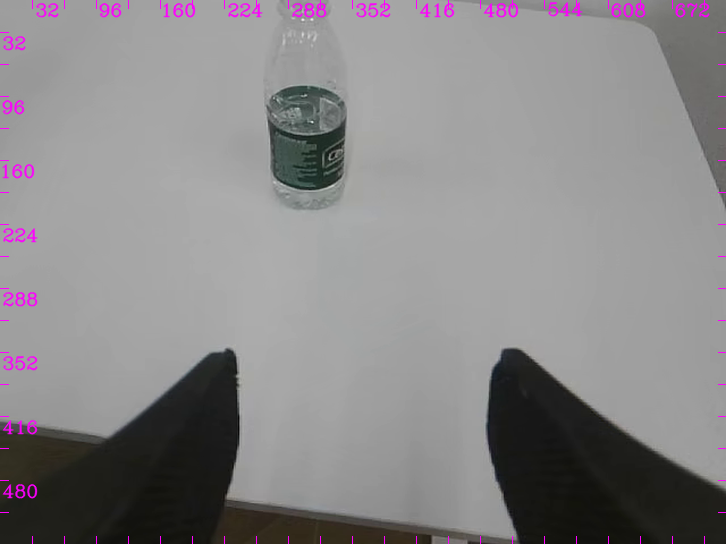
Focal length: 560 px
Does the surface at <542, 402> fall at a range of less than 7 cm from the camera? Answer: No.
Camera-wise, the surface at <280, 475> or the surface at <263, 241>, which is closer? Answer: The surface at <280, 475>.
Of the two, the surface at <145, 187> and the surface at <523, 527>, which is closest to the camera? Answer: The surface at <523, 527>.
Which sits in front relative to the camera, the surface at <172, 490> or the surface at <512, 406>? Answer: The surface at <172, 490>.
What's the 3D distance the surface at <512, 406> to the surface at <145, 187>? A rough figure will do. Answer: About 42 cm.
